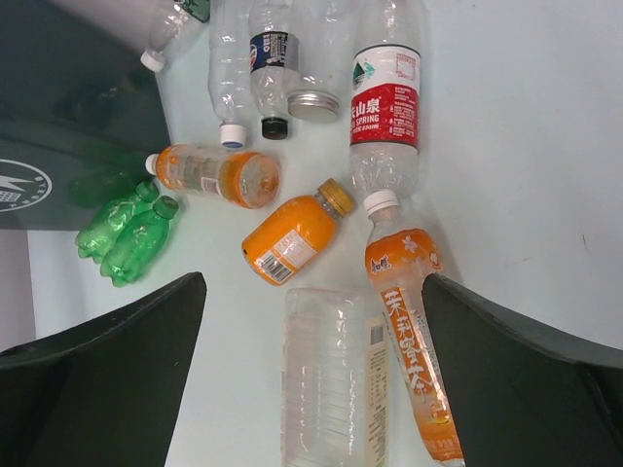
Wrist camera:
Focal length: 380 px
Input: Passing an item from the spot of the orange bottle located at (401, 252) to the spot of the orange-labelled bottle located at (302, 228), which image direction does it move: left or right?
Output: left
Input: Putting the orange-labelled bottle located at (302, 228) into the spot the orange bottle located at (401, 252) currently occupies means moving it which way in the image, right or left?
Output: right
